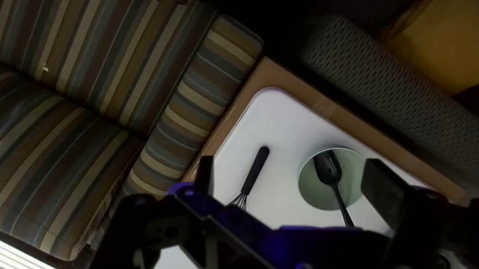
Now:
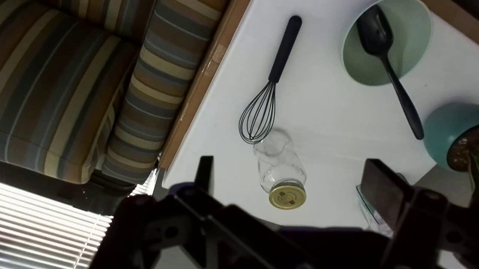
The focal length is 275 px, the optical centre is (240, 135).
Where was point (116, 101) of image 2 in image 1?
[114, 188]
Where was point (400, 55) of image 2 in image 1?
[349, 189]
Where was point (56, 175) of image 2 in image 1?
[49, 251]
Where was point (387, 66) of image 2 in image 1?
[337, 195]
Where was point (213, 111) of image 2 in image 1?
hidden
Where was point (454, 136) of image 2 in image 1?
hidden
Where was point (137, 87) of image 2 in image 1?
[133, 179]
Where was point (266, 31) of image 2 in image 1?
[241, 154]
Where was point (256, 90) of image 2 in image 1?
[231, 197]
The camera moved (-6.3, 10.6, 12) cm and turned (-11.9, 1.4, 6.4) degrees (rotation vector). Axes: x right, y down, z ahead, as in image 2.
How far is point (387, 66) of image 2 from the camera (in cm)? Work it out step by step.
In image 1: (337, 195)
Lens distortion: small
With the camera's turn undone = (337, 195) rotated by (11.9, -1.4, -6.4) degrees = (331, 126)
Disparity in y = 126 − 66 = 60 px
Pixels from centre = 126 − 135 = -9 px
Depth = (focal length × move down − pixels from centre × move ahead) / disparity = (275 × 10.6 − (-9) × 12) / 60 = (2915 − (-108)) / 60 = 3023 / 60 = 50.4 cm
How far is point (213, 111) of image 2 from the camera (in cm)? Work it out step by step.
In image 1: hidden, so can't triangulate
Estimated depth ≈ 59.3 cm
